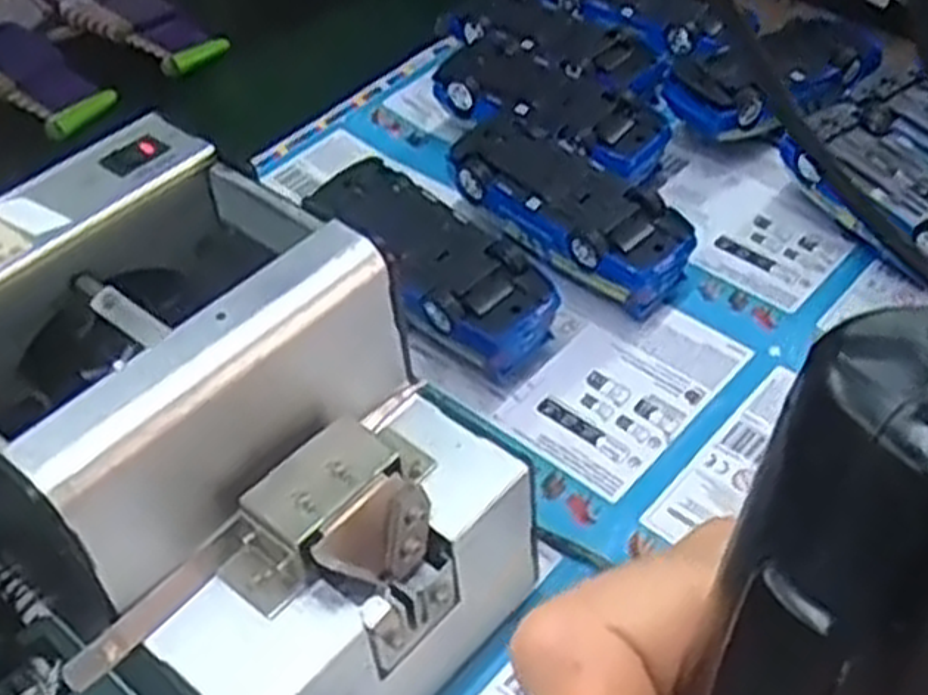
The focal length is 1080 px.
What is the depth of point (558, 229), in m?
0.513
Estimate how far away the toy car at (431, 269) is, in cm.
50.4
